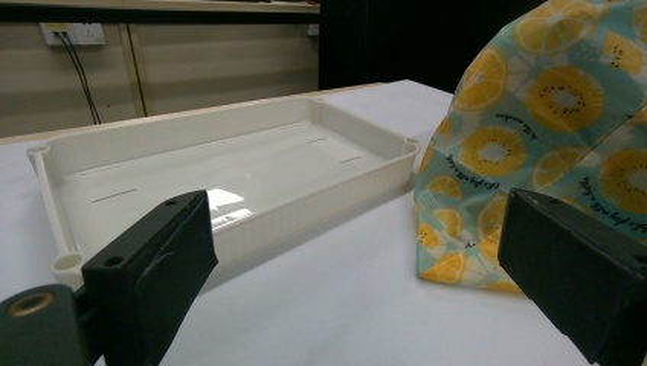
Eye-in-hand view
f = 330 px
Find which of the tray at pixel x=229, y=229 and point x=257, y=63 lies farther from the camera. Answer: point x=257, y=63
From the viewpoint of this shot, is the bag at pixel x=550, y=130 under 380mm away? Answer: yes
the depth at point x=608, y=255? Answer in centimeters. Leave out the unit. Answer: 6.2
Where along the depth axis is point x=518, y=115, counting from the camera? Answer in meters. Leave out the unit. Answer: 0.256
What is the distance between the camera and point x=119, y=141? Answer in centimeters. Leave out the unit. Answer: 34.0
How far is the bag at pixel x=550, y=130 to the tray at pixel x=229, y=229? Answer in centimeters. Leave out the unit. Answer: 24.3
